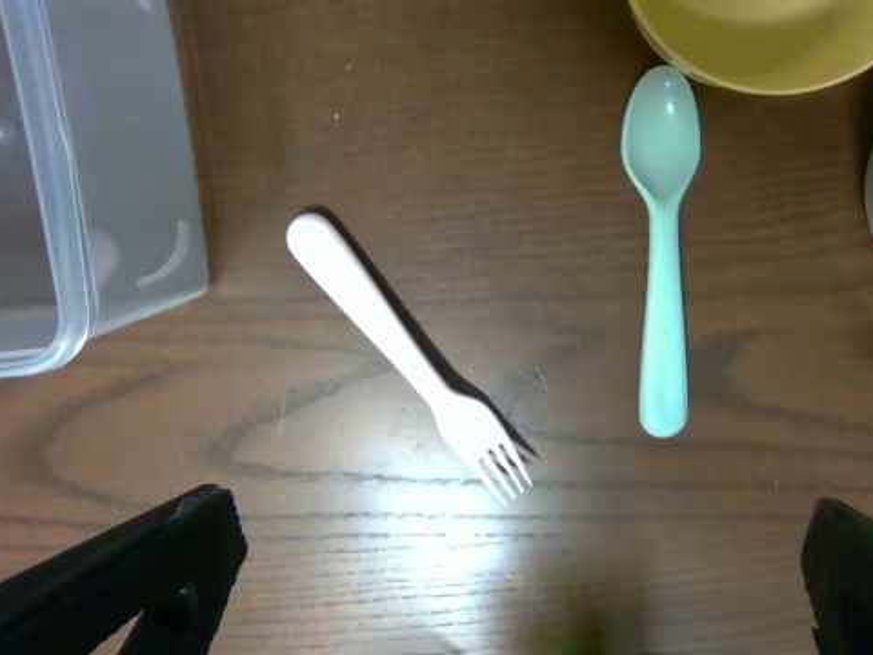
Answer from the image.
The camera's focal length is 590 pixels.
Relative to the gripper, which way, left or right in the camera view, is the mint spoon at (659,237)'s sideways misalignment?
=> Right.
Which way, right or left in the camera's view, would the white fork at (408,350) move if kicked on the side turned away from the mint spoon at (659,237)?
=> Right.
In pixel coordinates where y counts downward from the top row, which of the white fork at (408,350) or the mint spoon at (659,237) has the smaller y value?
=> The mint spoon.
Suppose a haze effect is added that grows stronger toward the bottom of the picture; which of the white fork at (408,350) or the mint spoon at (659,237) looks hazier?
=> The white fork.
